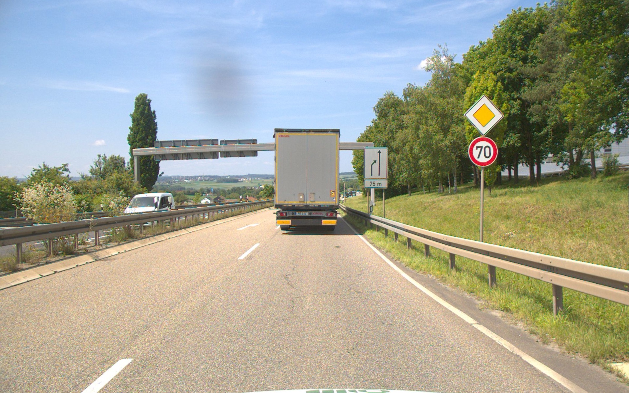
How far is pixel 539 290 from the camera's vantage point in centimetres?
729

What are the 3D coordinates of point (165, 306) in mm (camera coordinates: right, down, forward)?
(-2120, 1482, 7294)

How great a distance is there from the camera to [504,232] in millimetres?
17321

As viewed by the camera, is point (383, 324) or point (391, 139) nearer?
point (383, 324)

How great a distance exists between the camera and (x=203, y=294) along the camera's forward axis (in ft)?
26.4

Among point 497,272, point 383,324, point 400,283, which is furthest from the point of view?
point 400,283

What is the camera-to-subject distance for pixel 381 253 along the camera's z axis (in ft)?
46.5

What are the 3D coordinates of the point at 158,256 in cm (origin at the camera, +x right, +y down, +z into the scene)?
(-406, 153, 1330)

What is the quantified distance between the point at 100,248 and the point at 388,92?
4828 cm

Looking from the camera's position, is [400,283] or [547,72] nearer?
[400,283]

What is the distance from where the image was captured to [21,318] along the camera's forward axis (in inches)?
260

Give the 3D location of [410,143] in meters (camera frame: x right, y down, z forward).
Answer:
(7.79, -4.03, 45.35)

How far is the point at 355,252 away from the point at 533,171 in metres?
32.7

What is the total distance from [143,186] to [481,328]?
5839 centimetres

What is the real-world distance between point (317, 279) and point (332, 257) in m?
3.63

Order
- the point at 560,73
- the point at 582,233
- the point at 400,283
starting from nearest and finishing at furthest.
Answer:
the point at 400,283, the point at 582,233, the point at 560,73

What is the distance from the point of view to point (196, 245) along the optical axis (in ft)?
54.0

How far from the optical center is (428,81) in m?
41.9

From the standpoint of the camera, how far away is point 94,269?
36.3ft

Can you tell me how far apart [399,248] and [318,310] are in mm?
7766

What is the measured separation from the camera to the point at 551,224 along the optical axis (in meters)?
16.2

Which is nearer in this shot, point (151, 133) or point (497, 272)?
point (497, 272)

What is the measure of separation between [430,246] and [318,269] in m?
2.80
